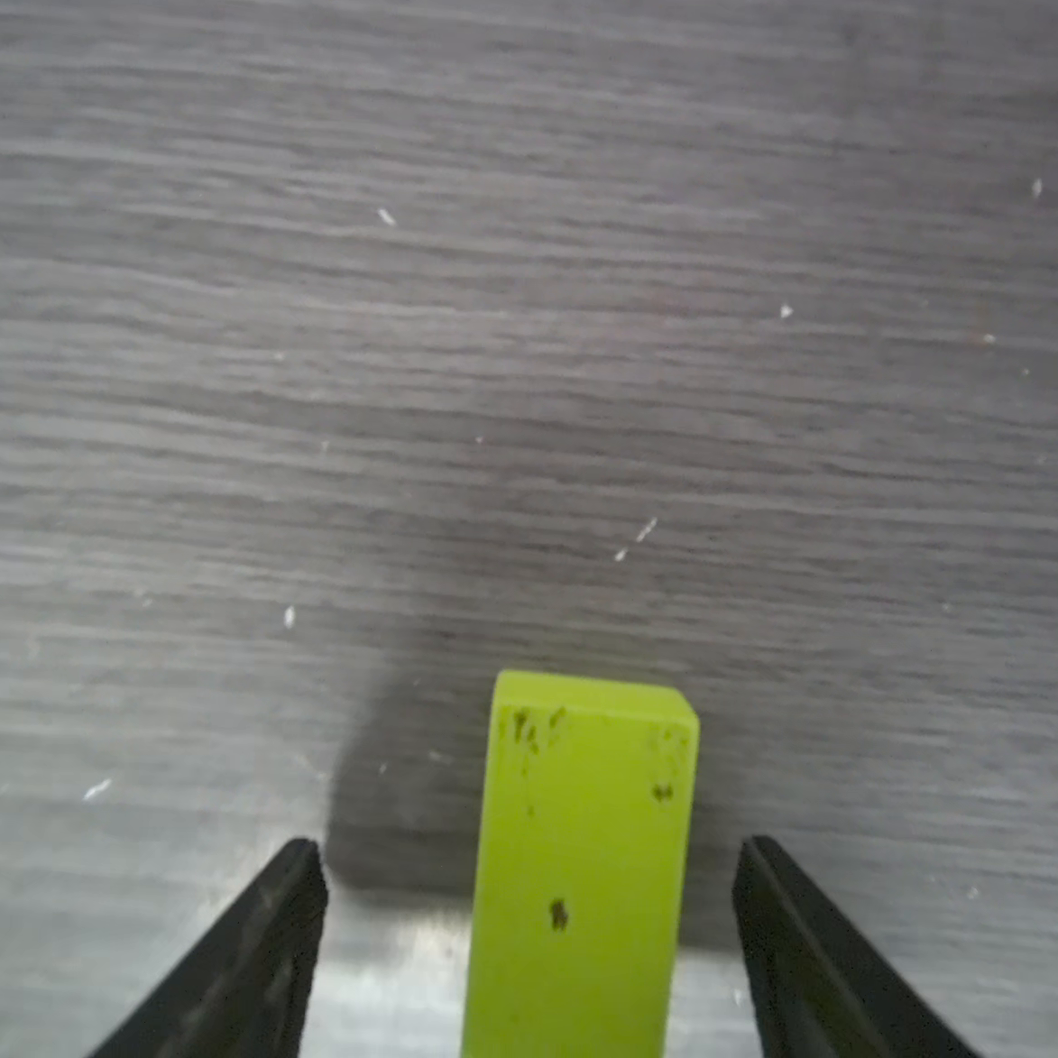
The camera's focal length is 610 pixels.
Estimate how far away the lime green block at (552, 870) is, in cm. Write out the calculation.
Physical size ~ 2.7 cm
Opposite edges: (478, 863), (682, 884)
Size in the image = sqrt((682 - 478)**2 + (884 - 863)**2) = 205 px
Depth = focal length * physical size / size in the image = 610 * 2.7 / 205 = 8.0 cm
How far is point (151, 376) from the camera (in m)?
0.097
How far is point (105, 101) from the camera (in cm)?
9.6
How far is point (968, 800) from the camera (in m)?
0.097
